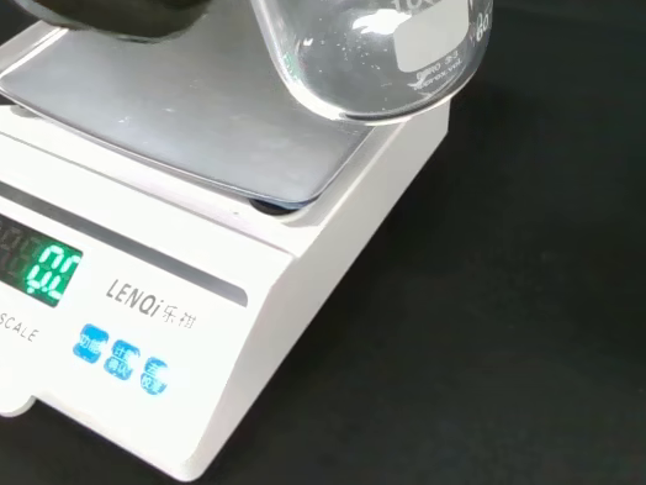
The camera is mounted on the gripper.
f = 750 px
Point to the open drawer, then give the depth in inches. not in this picture
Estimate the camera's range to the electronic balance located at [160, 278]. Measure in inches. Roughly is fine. about 12 inches
